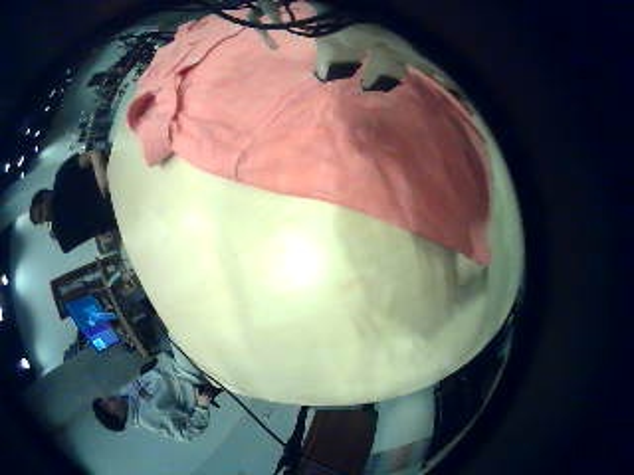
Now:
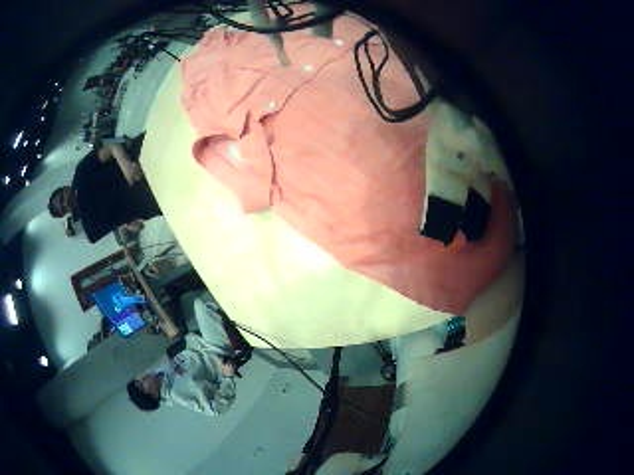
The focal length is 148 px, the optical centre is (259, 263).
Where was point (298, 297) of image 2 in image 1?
[249, 355]
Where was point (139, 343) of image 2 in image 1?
[113, 359]
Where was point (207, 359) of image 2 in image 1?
[177, 384]
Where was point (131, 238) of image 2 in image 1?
[112, 248]
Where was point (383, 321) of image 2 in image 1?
[359, 390]
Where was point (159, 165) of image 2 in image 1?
[117, 178]
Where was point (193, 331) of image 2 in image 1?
[166, 351]
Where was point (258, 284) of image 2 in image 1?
[204, 330]
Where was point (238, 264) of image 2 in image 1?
[181, 304]
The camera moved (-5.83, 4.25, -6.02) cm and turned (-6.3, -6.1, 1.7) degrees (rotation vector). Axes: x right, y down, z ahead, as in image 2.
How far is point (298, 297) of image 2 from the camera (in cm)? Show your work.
In image 1: (249, 355)
Lens distortion: too large to triangulate
Estimated depth ≈ 25.0 cm
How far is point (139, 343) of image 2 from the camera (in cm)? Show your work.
In image 1: (113, 359)
Lens distortion: too large to triangulate
Estimated depth ≈ 161.3 cm
